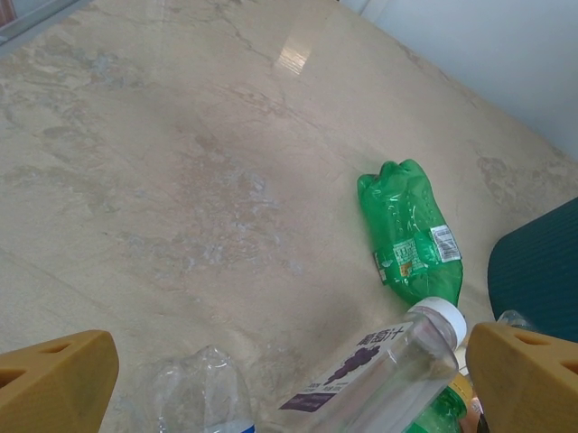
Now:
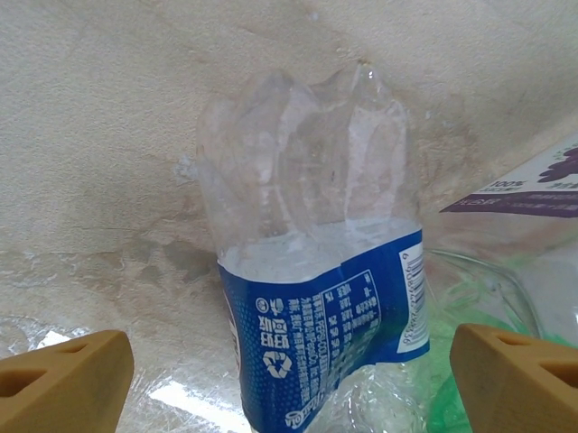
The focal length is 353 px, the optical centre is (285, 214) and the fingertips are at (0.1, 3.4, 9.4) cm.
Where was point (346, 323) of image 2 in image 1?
out of view
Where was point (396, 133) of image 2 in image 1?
[231, 375]
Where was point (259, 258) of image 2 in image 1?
out of view
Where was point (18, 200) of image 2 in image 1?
out of view
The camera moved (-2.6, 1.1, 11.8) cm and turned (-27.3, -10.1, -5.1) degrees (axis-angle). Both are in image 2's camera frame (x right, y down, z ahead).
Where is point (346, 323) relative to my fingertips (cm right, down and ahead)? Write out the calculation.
Match in image 1: out of view, so can't triangulate
Depth ≈ 8.3 cm
Right of the camera = (x - centre x) · depth / focal length = (346 - 285) · 8.3 / 353 = 1.4 cm
Down from the camera = (y - centre y) · depth / focal length = (323 - 214) · 8.3 / 353 = 2.6 cm
From the fingertips = (right, down, depth) - fingertips = (1.4, 2.6, 8.3) - (0.1, 3.4, 9.4) = (1.3, -0.8, -1.1) cm
Between the fingers? maybe
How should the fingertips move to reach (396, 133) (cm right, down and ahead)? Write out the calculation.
Match in image 1: (231, 375)
Lens distortion: small
With the camera's turn undone = (231, 375) rotated by (27.3, 10.1, 5.1) degrees = (291, 194)
Disparity in x = 291 - 396 = -105 px
Pixels from centre = 291 - 285 = 6 px
Depth = (focal length · move right - pixels from centre · move ahead) / disparity = (353 · (-2.6) - 6 · 11.8) / (-105) = (-917.8 - 70.8) / (-105) = -988.6 / (-105) = 9.4 cm
Right of the camera = (x - centre x) · depth / focal length = (396 - 285) · 9.4 / 353 = 3.0 cm
Down from the camera = (y - centre y) · depth / focal length = (133 - 214) · 9.4 / 353 = -2.2 cm
From the fingertips = (right, down, depth) - fingertips = (3.0, -2.2, 9.4) - (0.1, 3.4, 9.4) = (2.9, -5.6, 0.0) cm
Between the fingers? no
